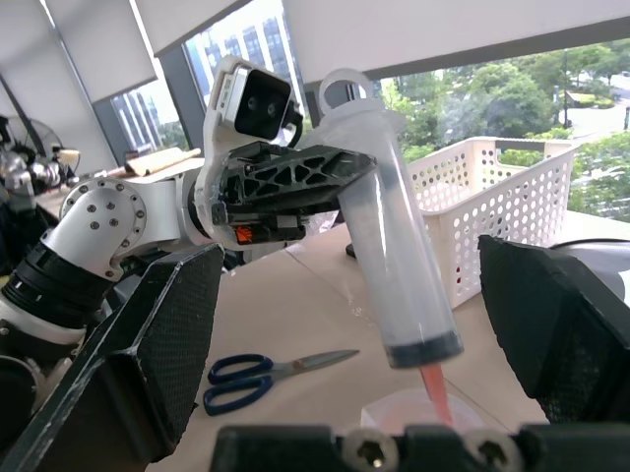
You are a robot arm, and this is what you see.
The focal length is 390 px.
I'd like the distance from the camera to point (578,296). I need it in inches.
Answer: about 3 inches
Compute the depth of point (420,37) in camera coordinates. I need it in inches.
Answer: about 31 inches
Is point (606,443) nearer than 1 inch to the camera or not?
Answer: nope
